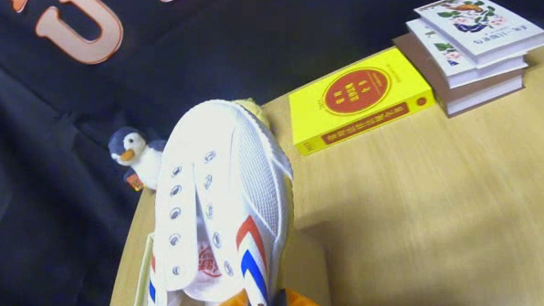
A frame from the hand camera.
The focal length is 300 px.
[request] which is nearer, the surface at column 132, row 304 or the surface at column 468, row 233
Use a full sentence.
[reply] Looking at the surface at column 132, row 304 and the surface at column 468, row 233, the camera sits closer to the surface at column 468, row 233.
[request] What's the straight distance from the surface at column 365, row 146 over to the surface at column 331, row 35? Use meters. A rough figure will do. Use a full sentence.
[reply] From the surface at column 365, row 146 to the surface at column 331, row 35 it is 0.36 m.
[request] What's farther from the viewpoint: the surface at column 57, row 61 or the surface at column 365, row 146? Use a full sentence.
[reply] From the camera's viewpoint, the farther of the surface at column 57, row 61 and the surface at column 365, row 146 is the surface at column 57, row 61.
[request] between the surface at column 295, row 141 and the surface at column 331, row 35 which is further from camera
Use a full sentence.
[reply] Given the surface at column 295, row 141 and the surface at column 331, row 35, the farther one from the lens is the surface at column 331, row 35.
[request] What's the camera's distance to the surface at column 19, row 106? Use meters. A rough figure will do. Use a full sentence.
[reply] The distance from the camera to the surface at column 19, row 106 is 0.75 m.
